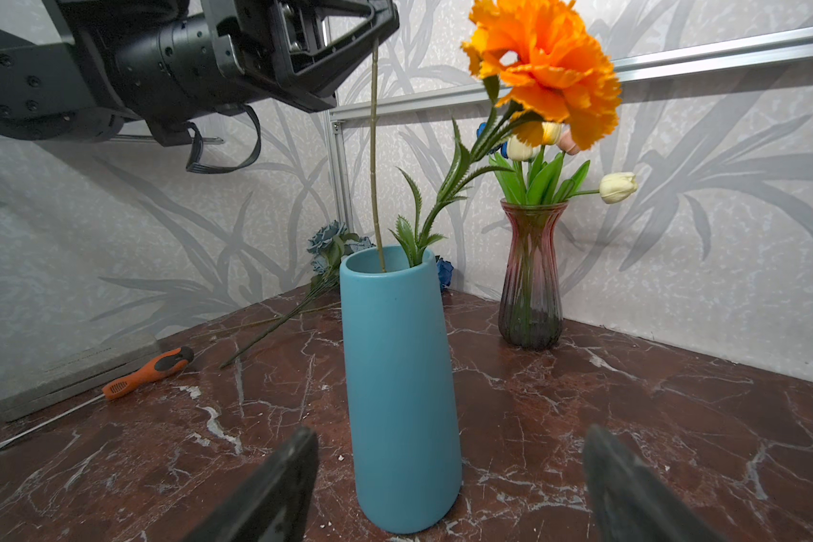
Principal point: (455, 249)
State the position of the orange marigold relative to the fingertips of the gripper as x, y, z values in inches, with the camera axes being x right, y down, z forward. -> (1.5, -4.8, 1.1)
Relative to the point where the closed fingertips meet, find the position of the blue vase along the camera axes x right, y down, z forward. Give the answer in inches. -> (-1.3, 1.6, 5.6)
